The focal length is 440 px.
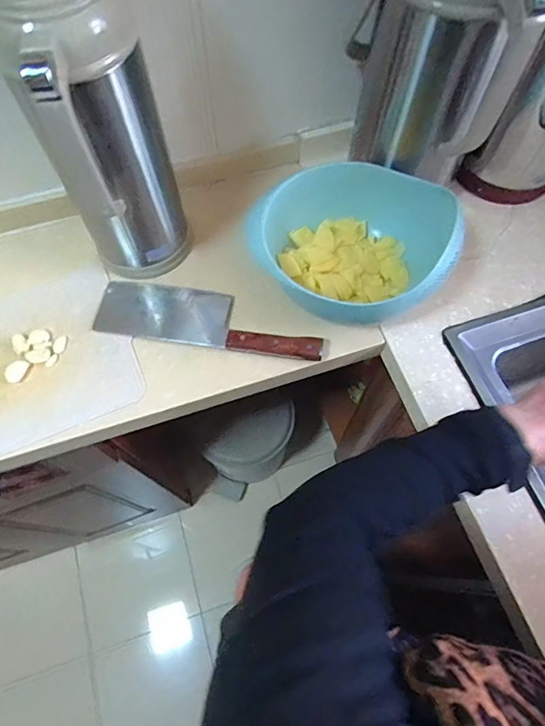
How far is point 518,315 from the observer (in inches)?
23.10

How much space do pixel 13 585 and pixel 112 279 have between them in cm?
114.5

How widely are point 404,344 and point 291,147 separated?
0.363 m

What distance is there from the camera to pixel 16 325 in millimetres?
591

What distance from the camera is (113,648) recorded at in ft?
4.080

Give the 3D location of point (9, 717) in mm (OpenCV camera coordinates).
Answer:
(-692, 932, 1166)

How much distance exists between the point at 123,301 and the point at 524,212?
0.602m

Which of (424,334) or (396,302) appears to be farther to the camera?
(424,334)

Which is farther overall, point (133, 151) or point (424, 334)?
point (424, 334)

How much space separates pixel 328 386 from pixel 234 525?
1.642 feet

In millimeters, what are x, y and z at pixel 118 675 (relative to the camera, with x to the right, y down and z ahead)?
(-424, 863, 1224)

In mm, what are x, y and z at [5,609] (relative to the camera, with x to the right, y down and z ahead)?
(-759, 701, 1259)

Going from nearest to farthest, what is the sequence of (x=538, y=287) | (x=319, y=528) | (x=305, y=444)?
(x=319, y=528) → (x=538, y=287) → (x=305, y=444)

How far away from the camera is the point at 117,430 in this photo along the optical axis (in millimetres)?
551

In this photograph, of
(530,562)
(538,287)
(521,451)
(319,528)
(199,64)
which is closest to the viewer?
(319,528)

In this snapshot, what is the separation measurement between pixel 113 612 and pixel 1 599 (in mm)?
311

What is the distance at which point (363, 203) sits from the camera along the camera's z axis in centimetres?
59.8

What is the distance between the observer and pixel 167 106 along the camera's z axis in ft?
1.889

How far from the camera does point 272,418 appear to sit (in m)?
1.096

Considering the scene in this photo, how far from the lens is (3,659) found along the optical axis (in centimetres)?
120.7

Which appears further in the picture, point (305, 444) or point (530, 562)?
point (305, 444)

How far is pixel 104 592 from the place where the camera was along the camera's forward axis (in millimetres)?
1330

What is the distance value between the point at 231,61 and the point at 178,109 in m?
0.092
